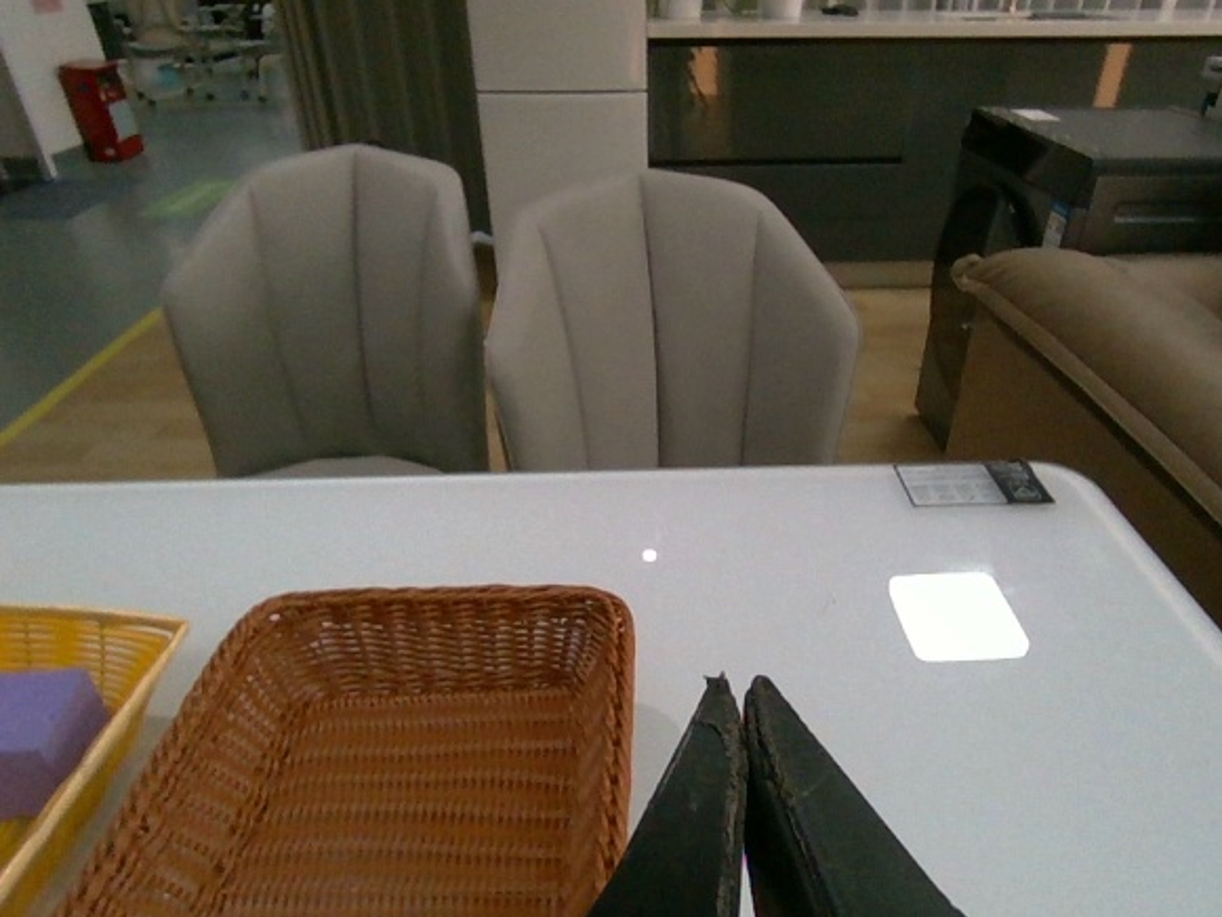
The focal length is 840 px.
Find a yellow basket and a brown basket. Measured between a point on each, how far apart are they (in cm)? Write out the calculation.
Yellow basket: pixel (123, 650), depth ≈ 53.0 cm
Brown basket: pixel (375, 810), depth ≈ 46.4 cm
Gap in the image plane ≈ 20.1 cm
Depth gap = 53.0 - 46.4 = 6.6 cm
Straight-line distance = √(gap in the image plane² + depth gap²) = √(20.1² + 6.6²) = 21.2 cm
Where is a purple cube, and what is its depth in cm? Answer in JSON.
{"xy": [53, 714], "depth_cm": 45.4}
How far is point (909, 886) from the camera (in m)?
0.07
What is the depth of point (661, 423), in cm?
104.5
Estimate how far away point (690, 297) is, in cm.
99.4
